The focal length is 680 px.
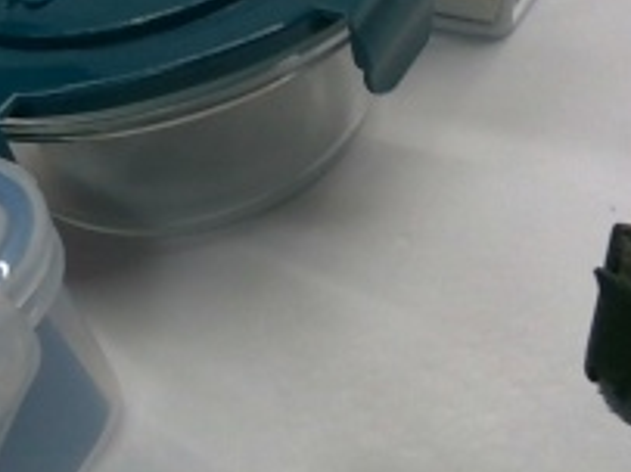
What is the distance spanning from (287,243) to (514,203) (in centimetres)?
6.2

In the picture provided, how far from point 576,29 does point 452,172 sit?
3.01 inches

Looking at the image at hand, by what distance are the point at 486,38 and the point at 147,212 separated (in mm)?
129

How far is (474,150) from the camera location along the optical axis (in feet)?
0.679

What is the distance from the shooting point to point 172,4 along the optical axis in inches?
6.14

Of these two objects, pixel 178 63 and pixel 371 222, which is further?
pixel 371 222

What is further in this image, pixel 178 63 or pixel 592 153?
pixel 592 153

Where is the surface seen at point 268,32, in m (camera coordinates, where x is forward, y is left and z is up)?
(0.147, 0.010, 0.045)

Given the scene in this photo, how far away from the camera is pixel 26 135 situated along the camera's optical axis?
5.56 inches

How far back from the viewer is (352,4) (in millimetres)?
150

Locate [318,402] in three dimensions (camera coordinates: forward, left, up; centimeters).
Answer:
(15.9, 0.0, -3.8)

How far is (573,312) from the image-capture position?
0.170m

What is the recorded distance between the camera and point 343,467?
0.490 feet

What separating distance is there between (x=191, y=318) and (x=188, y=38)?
0.072 meters

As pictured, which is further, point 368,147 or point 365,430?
point 368,147

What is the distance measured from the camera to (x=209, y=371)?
0.166 meters

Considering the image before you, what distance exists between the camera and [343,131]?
20.9 cm

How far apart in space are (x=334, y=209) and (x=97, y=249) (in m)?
0.070

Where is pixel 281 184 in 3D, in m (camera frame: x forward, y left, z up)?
(0.200, 0.011, 0.015)

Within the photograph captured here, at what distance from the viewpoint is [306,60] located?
0.151 metres

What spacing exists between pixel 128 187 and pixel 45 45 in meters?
0.047
